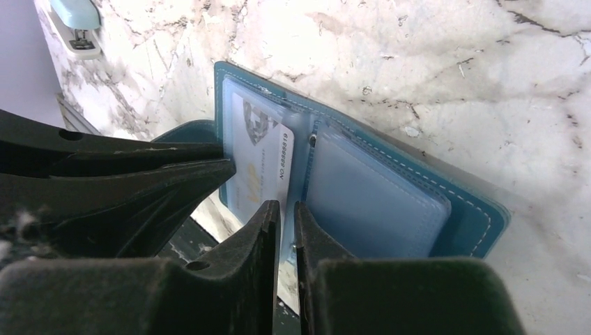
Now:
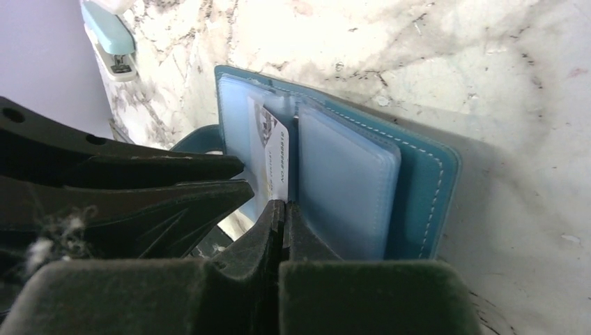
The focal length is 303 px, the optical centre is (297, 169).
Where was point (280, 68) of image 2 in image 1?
[294, 80]
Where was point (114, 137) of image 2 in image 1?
[63, 114]
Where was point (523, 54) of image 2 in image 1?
[568, 115]
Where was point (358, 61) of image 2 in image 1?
[389, 90]
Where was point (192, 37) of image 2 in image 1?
[183, 26]
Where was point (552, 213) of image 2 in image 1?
[571, 255]
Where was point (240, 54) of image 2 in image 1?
[244, 55]
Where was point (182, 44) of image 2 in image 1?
[167, 31]
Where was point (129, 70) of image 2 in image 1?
[92, 46]
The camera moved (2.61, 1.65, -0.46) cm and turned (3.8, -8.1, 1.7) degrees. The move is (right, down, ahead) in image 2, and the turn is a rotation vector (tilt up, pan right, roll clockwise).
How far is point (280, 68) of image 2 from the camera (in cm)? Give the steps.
Match in image 1: (294, 80)
Lens distortion: small
With the camera's turn undone = (294, 80) rotated by (-3.8, 8.1, -1.7) degrees = (334, 100)
Shift in x = 334 - 280 = 54 px
Pixels from centre = 334 - 297 = 37 px
Depth = (focal length * move right - pixels from centre * move ahead) / shift = (303 * 2.61 - 37 * (-0.46)) / 54 = (790.83 - (-17.02)) / 54 = 807.85 / 54 = 15.0 cm
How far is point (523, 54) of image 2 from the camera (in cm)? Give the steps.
Match in image 1: (568, 115)
Lens distortion: small
With the camera's turn undone = (568, 115) rotated by (-3.8, 8.1, -1.7) degrees = (651, 119)
Shift in x = 651 - 523 = 128 px
Pixels from centre = 651 - 297 = 354 px
Depth = (focal length * move right - pixels from centre * move ahead) / shift = (303 * 2.61 - 354 * (-0.46)) / 128 = (790.83 - (-162.84)) / 128 = 953.67 / 128 = 7.5 cm
